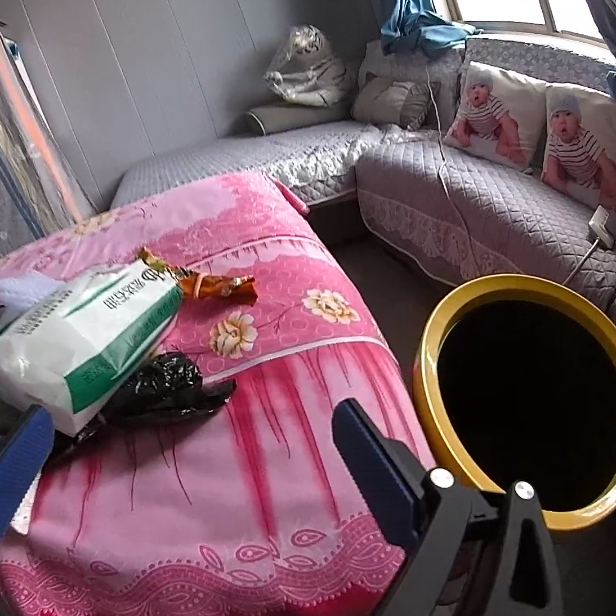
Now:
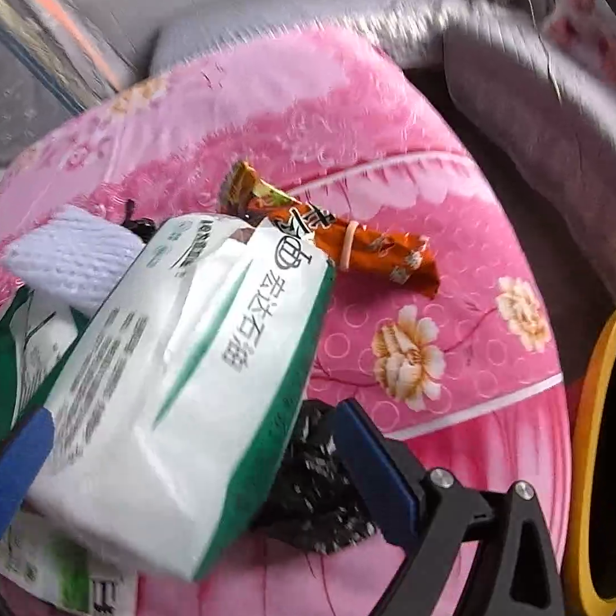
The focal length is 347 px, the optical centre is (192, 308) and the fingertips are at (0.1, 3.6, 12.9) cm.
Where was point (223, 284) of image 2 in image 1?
[109, 279]
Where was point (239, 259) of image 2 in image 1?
[120, 271]
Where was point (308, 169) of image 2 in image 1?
[191, 258]
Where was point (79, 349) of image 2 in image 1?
[34, 306]
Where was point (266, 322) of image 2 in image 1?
[130, 296]
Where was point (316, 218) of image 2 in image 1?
[181, 273]
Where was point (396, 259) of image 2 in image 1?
[224, 284]
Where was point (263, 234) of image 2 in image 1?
[137, 265]
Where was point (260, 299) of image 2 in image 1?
[129, 287]
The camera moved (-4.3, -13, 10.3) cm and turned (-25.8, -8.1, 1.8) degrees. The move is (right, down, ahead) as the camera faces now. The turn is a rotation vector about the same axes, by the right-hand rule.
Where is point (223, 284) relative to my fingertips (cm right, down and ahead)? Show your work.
Match in image 1: (109, 279)
Lens distortion: small
Without the rotation = (109, 279) rotated by (25.8, 8.1, -1.8) degrees = (148, 108)
Disparity in y = 108 - 284 = -176 px
Pixels from centre = 108 - 308 = -200 px
Depth = (focal length * move down - pixels from centre * move ahead) / disparity = (347 * (-13) - (-200) * 10.3) / (-176) = (-4511 - (-2060)) / (-176) = -2451 / (-176) = 13.9 cm
Right of the camera = (x - centre x) * depth / focal length = (223 - 192) * 13.9 / 347 = 1.2 cm
Down from the camera = (y - centre y) * depth / focal length = (284 - 308) * 13.9 / 347 = -1.0 cm
Offset = (right, down, depth) - fingertips = (1.2, -1.0, 13.9) - (0.1, 3.6, 12.9) = (1.1, -4.6, 1.0) cm
Between the fingers? no
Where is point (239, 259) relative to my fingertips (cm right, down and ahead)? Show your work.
Match in image 1: (120, 271)
Lens distortion: small
Without the rotation = (120, 271) rotated by (25.8, 8.1, -1.8) degrees = (159, 97)
Disparity in y = 97 - 259 = -162 px
Pixels from centre = 97 - 308 = -211 px
Depth = (focal length * move down - pixels from centre * move ahead) / disparity = (347 * (-13) - (-211) * 10.3) / (-162) = (-4511 - (-2173.3)) / (-162) = -2337.7 / (-162) = 14.4 cm
Right of the camera = (x - centre x) * depth / focal length = (239 - 192) * 14.4 / 347 = 2.0 cm
Down from the camera = (y - centre y) * depth / focal length = (259 - 308) * 14.4 / 347 = -2.0 cm
Offset = (right, down, depth) - fingertips = (2.0, -2.0, 14.4) - (0.1, 3.6, 12.9) = (1.9, -5.6, 1.5) cm
Between the fingers? no
